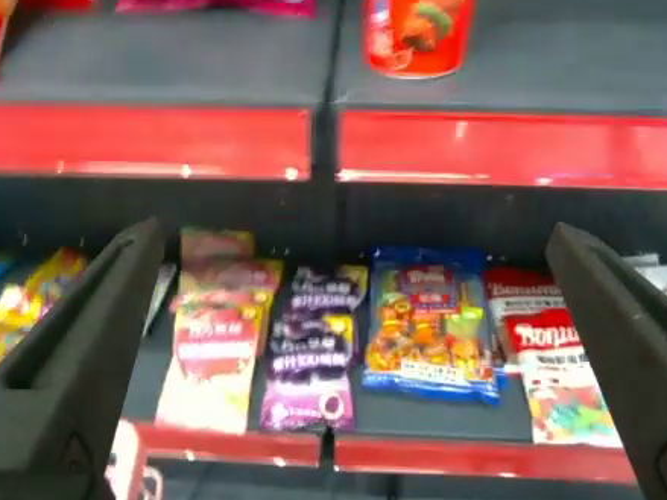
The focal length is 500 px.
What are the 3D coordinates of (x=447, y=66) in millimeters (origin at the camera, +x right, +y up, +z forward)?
(71, 114, 310)

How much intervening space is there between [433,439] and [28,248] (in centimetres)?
67.9

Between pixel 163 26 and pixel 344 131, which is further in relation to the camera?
pixel 163 26

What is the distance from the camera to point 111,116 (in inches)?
11.45

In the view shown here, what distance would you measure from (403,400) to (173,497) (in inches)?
21.22

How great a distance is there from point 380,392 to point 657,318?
20.61 inches

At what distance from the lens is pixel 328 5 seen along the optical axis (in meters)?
0.420

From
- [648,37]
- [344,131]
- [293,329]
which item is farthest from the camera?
[293,329]

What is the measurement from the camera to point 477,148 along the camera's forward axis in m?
0.280

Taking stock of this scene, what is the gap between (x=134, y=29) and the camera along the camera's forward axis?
38.8 centimetres

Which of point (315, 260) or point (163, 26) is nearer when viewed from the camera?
point (163, 26)

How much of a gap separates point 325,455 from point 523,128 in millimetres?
446

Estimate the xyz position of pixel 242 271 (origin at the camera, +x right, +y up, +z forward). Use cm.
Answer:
(-13.2, -3.2, 72.1)

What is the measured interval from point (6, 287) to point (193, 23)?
0.549 meters

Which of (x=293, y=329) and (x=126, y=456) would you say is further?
(x=293, y=329)

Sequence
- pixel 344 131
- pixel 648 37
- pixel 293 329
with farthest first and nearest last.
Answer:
1. pixel 293 329
2. pixel 648 37
3. pixel 344 131

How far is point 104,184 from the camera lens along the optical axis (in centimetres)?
69.5

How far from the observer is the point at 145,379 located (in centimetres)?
61.6

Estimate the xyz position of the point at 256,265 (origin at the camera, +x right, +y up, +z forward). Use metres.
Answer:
(-0.114, -0.023, 0.735)

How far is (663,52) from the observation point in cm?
33.2

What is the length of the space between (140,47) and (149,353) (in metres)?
0.412

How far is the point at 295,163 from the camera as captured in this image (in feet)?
0.947

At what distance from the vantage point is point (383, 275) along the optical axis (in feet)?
2.256
